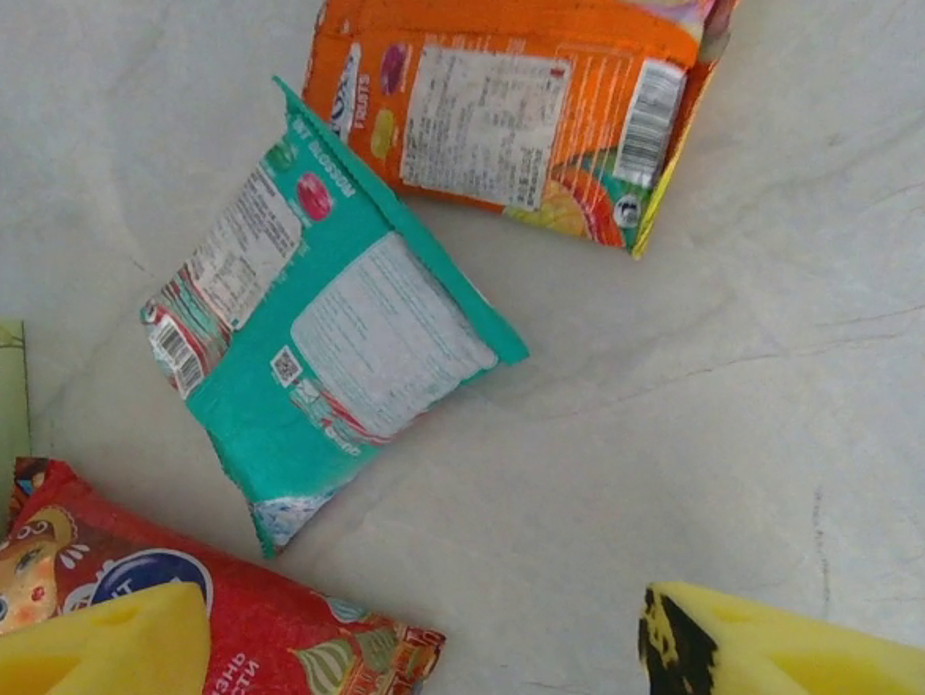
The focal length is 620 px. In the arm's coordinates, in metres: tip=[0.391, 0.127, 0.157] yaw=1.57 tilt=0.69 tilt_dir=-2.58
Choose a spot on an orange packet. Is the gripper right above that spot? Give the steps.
Orange packet: at (543, 111)
Going straight down, the gripper lands at: (582, 517)
Offset right in the picture ≈ -0.001 m
Offset up in the picture ≈ 0.137 m
Picture right, in the arm's axes = (cos(yaw), sin(yaw)) = (cos(1.57), sin(1.57)) = (0.001, 1.000)
Picture up, in the arm's axes = (-sin(yaw), cos(yaw)) = (-1.000, 0.001)
Move = offset right × picture right + offset up × picture up = -0.001 × (0.001, 1.000) + 0.137 × (-1.000, 0.001) = (-0.137, -0.001) m
Goal = tip + move = (0.391, 0.127) + (-0.137, -0.001) = (0.254, 0.126) m
Distance to move = √((-0.137)² + (-0.001)²) = 0.137 m
Lined up (within 0.02 m)? 0.137 ≥ 0.02, so no
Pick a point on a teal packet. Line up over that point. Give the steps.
Teal packet: at (319, 319)
Going straight down, the gripper lands at: (582, 517)
Offset right in the picture ≈ -0.083 m
Offset up in the picture ≈ 0.072 m
Picture right, in the arm's axes = (cos(yaw), sin(yaw)) = (cos(1.57), sin(1.57)) = (0.001, 1.000)
Picture up, in the arm's axes = (-sin(yaw), cos(yaw)) = (-1.000, 0.001)
Move = offset right × picture right + offset up × picture up = -0.083 × (0.001, 1.000) + 0.072 × (-1.000, 0.001) = (-0.072, -0.083) m
Goal = tip + move = (0.391, 0.127) + (-0.072, -0.083) = (0.319, 0.044) m
Distance to move = √((-0.072)² + (-0.083)²) = 0.110 m
Lined up already (within 0.02 m)? 0.110 ≥ 0.02, so no
